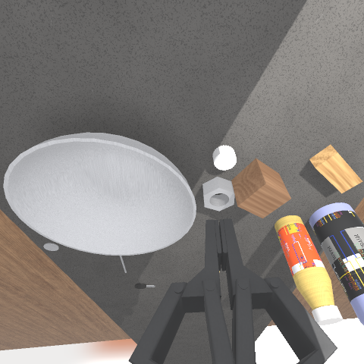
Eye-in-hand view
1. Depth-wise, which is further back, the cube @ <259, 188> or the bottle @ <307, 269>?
The bottle is the more distant one.
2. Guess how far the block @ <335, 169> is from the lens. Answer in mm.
The camera is 239 millimeters from the block @ <335, 169>.
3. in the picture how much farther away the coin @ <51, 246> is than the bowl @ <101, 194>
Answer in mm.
88 millimeters.
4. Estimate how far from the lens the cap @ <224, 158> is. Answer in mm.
I'd say 234 millimeters.
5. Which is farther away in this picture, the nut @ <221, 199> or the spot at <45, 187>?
The nut @ <221, 199> is deeper.
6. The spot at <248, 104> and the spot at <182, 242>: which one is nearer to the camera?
That's the spot at <248, 104>.
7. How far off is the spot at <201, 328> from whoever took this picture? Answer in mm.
About 773 millimeters.
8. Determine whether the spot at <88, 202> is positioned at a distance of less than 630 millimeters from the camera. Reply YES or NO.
YES
